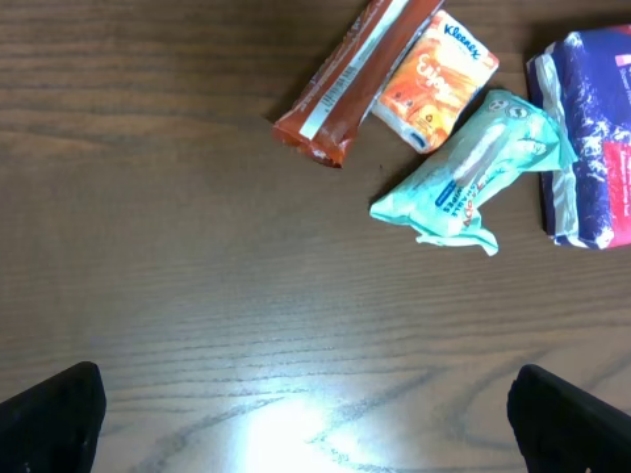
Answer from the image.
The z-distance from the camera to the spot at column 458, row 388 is 308 mm.
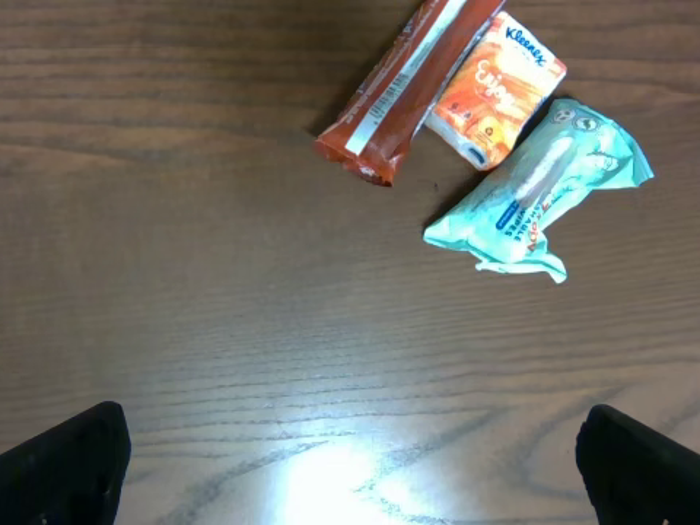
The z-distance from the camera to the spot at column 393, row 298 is 293 mm.
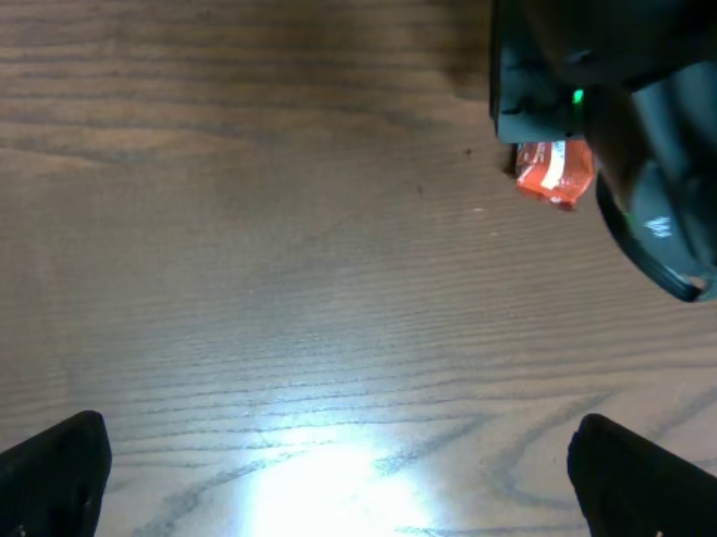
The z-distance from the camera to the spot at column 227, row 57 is 274 mm.
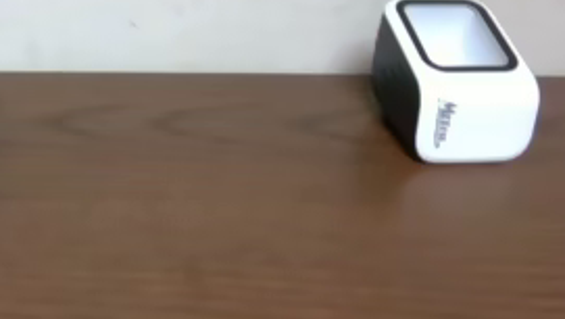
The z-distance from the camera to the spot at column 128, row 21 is 561 mm.
